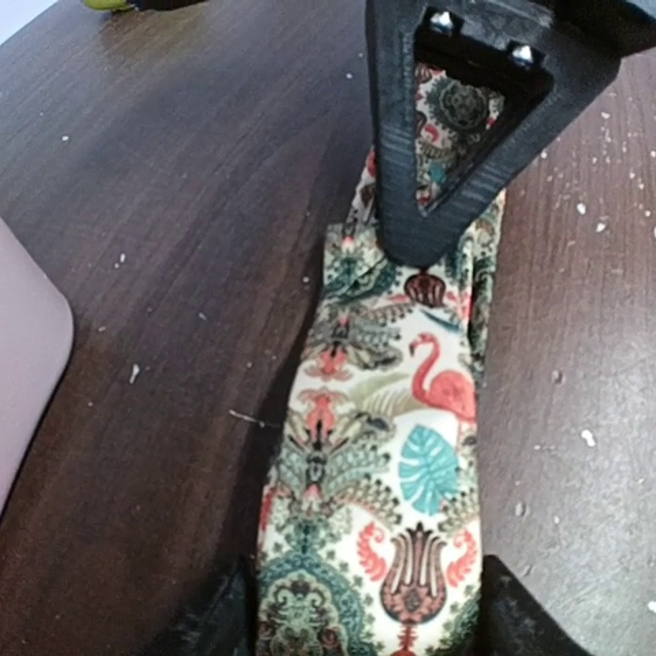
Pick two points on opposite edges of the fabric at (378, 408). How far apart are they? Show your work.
Physical size ≈ 3.8 cm
Edges: (289, 403), (475, 414)
Size in pixels = sqrt((475 - 289)^2 + (414 - 403)^2) = 186 px
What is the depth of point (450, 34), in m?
0.093
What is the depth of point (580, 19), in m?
0.082
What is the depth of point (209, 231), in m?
0.151
